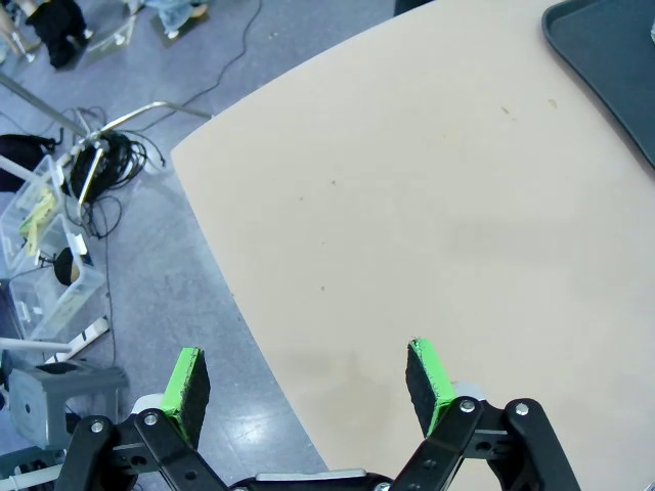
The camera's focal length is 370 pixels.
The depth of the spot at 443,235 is 31.4 cm.
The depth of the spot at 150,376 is 135.1 cm.
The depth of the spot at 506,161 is 31.2 cm.
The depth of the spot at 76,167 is 150.9 cm.
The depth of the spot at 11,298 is 157.4 cm.
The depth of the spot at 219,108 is 148.5 cm.
